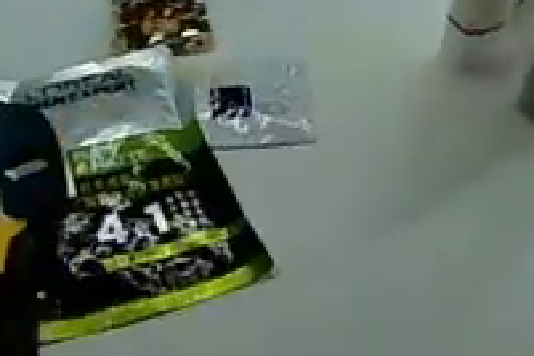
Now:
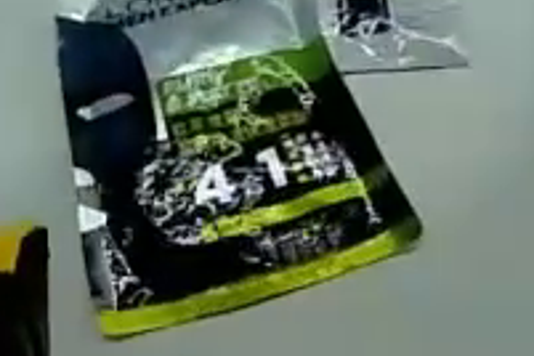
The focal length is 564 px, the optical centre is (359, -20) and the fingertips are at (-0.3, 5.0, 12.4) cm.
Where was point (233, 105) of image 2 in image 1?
[126, 170]
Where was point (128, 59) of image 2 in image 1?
[45, 133]
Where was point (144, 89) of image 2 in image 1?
[58, 156]
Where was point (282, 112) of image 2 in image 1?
[165, 176]
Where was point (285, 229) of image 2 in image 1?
[167, 264]
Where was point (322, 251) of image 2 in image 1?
[196, 280]
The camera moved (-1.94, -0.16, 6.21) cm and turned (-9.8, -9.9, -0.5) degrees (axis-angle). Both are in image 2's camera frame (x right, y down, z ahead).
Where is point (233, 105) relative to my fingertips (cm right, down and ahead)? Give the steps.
Match in image 1: (126, 170)
Lens distortion: too large to triangulate
Depth ≈ 21.6 cm
Right of the camera ≈ -5.0 cm
Down from the camera ≈ 4.9 cm
From the fingertips = (right, down, depth) − fingertips = (-5.0, 4.9, 21.6) − (-0.3, 5.0, 12.4) = (-4.7, -0.1, 9.2) cm
Would closing now pinch that exact spot? no
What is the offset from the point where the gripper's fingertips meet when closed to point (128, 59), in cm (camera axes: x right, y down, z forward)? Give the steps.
Match in image 1: (45, 133)
Lens distortion: too large to triangulate
Depth ≈ 22.8 cm
Right of the camera ≈ -10.0 cm
Down from the camera ≈ 3.4 cm
From the fingertips = (right, down, depth) − fingertips = (-10.0, 3.4, 22.8) − (-0.3, 5.0, 12.4) = (-9.7, -1.6, 10.4) cm
Would closing now pinch that exact spot? no
